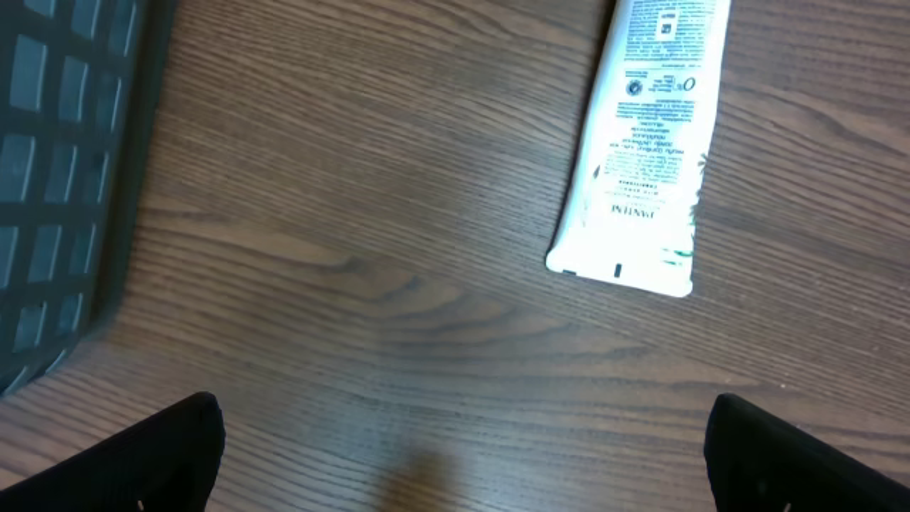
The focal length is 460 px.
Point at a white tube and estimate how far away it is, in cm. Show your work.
Pixel: (623, 243)
Opposite edges: (583, 131), (707, 149)
Size in pixels = √((707 − 583)² + (149 − 131)²) = 125 px
Physical size ≈ 6.1 cm
Depth = focal length × physical size ÷ size in pixels = 460 × 6.1 ÷ 125 = 22.4 cm
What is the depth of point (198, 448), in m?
0.088
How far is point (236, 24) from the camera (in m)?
0.264
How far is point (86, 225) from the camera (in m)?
0.231
